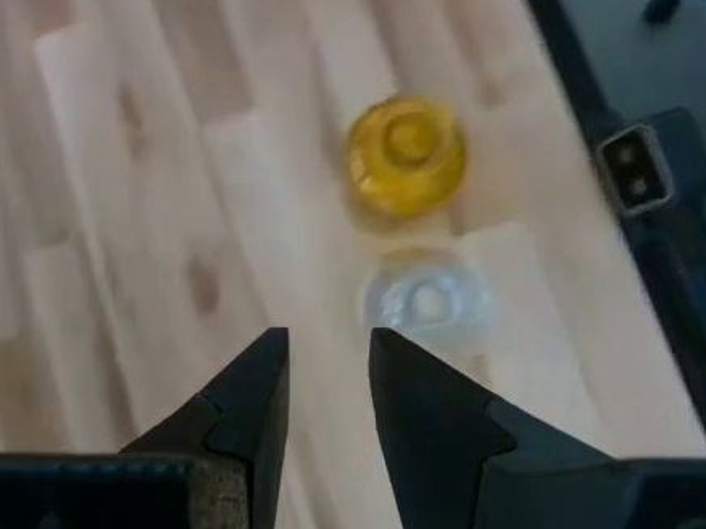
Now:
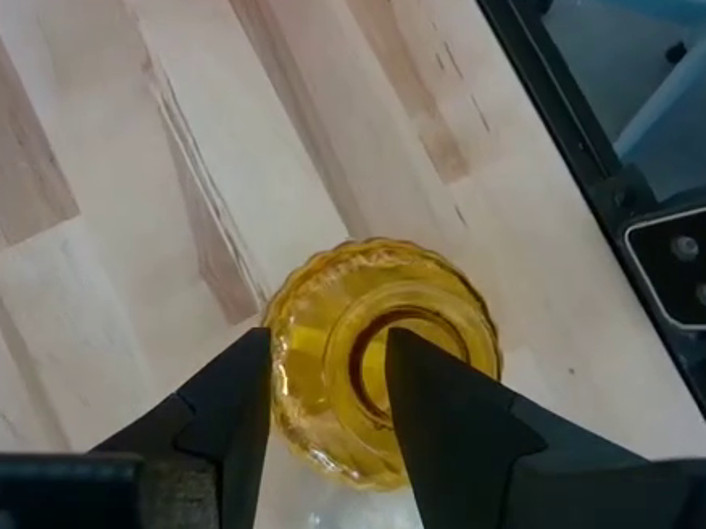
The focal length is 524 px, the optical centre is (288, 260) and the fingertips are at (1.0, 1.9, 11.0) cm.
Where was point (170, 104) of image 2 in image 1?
[318, 49]
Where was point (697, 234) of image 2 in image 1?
[632, 147]
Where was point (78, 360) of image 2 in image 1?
[247, 191]
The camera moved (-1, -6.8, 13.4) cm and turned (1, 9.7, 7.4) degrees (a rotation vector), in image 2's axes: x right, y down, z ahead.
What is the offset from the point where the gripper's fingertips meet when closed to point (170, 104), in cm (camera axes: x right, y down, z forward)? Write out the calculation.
Match in image 1: (318, 49)
Lens distortion: small
With the camera's turn undone = (318, 49) rotated by (-1, -9.7, -7.4) degrees = (202, 61)
Shift in y = 61 - 104 = -43 px
Pixels from centre = 61 - 260 = -199 px
Depth = (focal length * move down - pixels from centre * move ahead) / shift = (524 * (-6.8) - (-199) * 13.4) / (-43) = (-3563.2 - (-2666.6)) / (-43) = -896.6 / (-43) = 20.9 cm
Right of the camera = (x - centre x) * depth / focal length = (170 - 288) * 20.9 / 524 = -4.7 cm
Down from the camera = (y - centre y) * depth / focal length = (104 - 260) * 20.9 / 524 = -6.2 cm
From the fingertips = (right, down, depth) - fingertips = (-4.7, -6.2, 20.9) - (1.0, 1.9, 11.0) = (-5.7, -8.1, 9.9) cm
Is that point where the fingertips would close? no
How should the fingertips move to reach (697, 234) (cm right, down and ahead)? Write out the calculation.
Match in image 1: (632, 147)
Lens distortion: small
With the camera's turn undone = (632, 147) rotated by (-1, -9.7, -7.4) degrees = (501, 132)
Shift in x = 501 - 697 = -196 px
Pixels from centre = 501 - 288 = 213 px
Depth = (focal length * move right - pixels from centre * move ahead) / shift = (524 * (-1) - 213 * 13.4) / (-196) = (-524 - 2854.2) / (-196) = -3378.2 / (-196) = 17.2 cm
Right of the camera ≈ 13.6 cm
Down from the camera ≈ -0.9 cm
From the fingertips = (right, down, depth) - fingertips = (13.6, -0.9, 17.2) - (1.0, 1.9, 11.0) = (12.6, -2.8, 6.2) cm
Is that point where the fingertips would close? no
